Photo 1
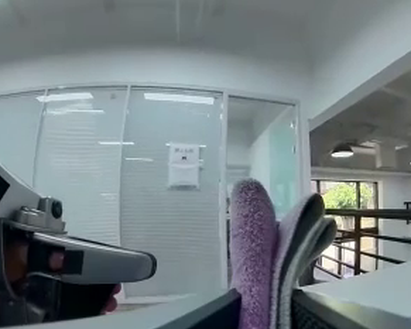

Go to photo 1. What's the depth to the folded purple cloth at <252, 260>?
Somewhere near 10cm.

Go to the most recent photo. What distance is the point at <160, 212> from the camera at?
Roughly 239cm from the viewpoint.

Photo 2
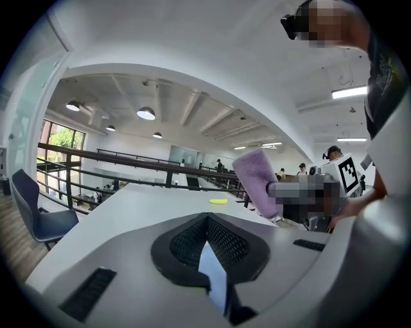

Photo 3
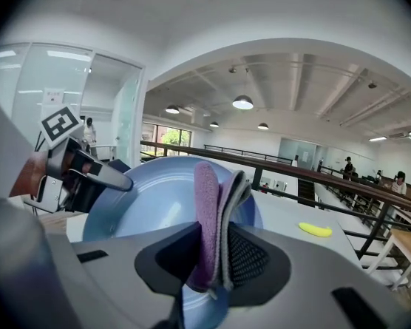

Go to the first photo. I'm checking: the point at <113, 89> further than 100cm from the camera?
Yes.

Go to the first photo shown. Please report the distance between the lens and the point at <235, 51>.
About 272cm.

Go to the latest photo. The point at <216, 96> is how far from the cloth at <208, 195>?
Somewhere around 592cm.

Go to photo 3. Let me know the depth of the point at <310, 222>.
Its depth is about 40cm.

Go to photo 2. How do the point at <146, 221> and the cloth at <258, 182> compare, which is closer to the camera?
The cloth at <258, 182>, by the look of it.

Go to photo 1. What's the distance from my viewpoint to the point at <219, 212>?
241cm from the camera.

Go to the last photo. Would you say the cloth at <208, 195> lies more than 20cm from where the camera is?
No.

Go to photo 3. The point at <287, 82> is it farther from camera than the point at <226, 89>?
No.

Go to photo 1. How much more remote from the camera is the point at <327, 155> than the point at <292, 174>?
It's 269cm deeper.

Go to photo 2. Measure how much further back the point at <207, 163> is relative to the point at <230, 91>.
Approximately 570cm.

